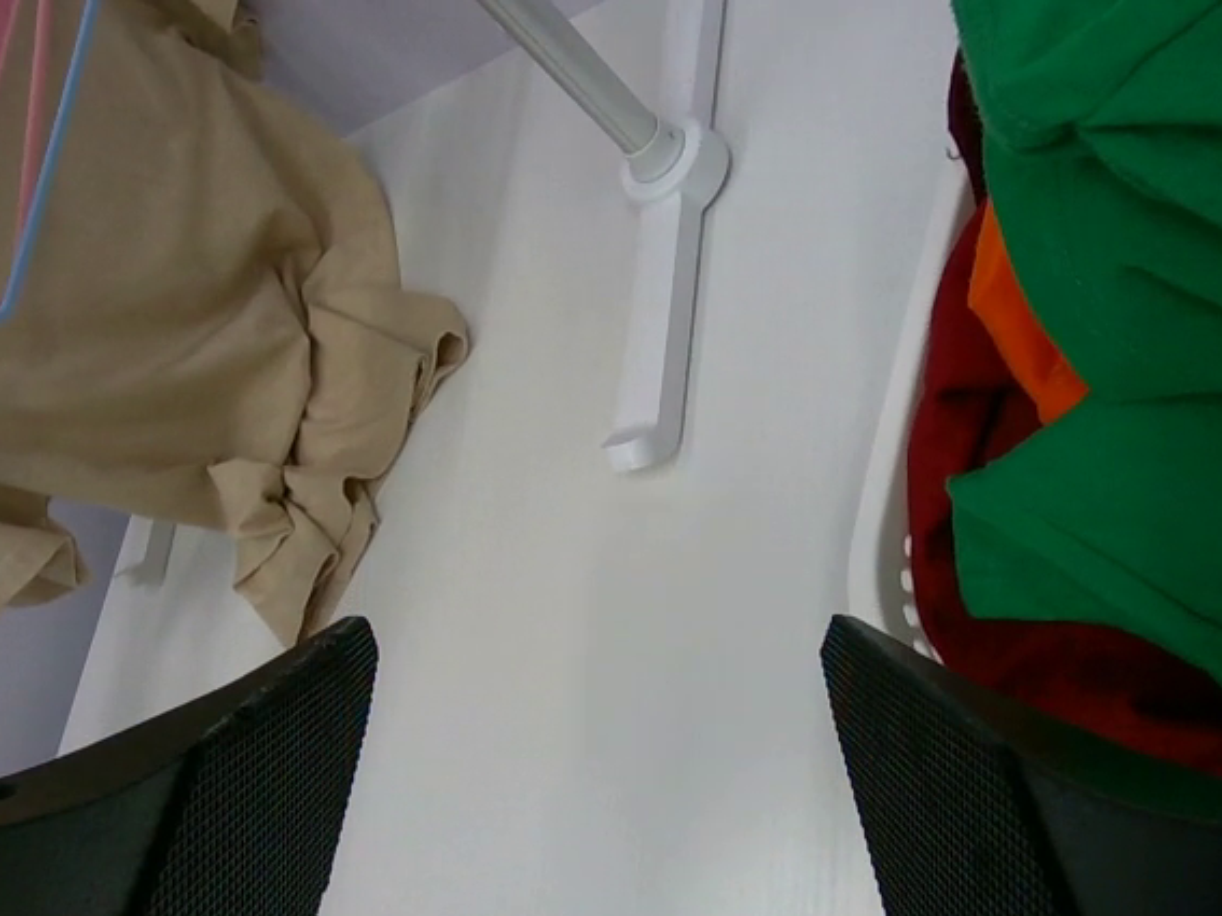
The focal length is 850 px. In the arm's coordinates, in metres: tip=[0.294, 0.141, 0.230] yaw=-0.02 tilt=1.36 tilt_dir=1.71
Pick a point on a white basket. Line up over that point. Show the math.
White basket: pixel (878, 572)
Where the gripper would land: (949, 779)
Error right in the image ~ 0.012 m (as if seen from straight overhead; perspective puts the point's pixel left of the landing spot)
Error up in the image ~ 0.050 m
Image right, in the arm's axes = (cos(yaw), sin(yaw)) = (cos(-0.02), sin(-0.02)) = (1.000, -0.020)
Image up, in the arm's axes = (-sin(yaw), cos(yaw)) = (0.020, 1.000)
Move = error right * image right + error up * image up = 0.012 * (1.000, -0.020) + 0.050 * (0.020, 1.000) = (0.013, 0.050) m
New position = tip + move = (0.294, 0.141) + (0.013, 0.050) = (0.307, 0.191) m
Length of the move = sqrt(0.013**2 + 0.050**2) = 0.052 m
Lined up before moving (within 0.02 m)? 0.052 >= 0.02, so no
